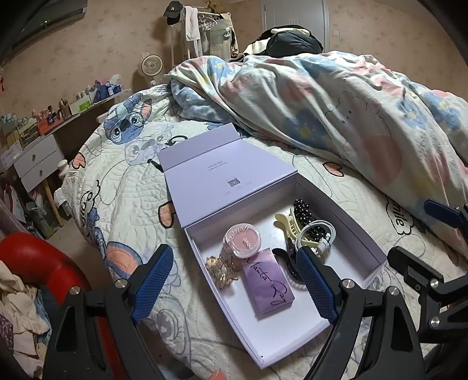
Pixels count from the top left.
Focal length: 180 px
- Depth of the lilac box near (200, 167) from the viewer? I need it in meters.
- Looks like 0.393m.
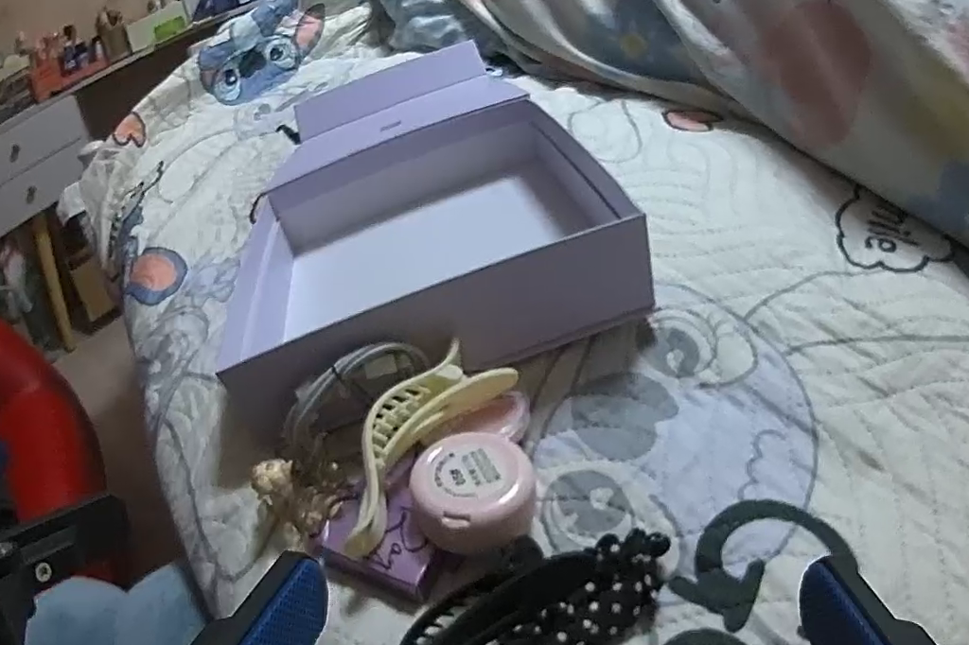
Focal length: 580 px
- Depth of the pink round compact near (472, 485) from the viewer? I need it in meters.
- Looks like 0.215m.
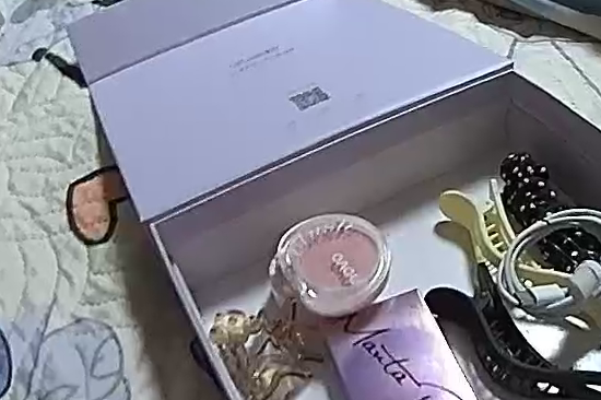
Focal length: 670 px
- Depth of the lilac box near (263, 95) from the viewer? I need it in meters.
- Looks like 0.387m.
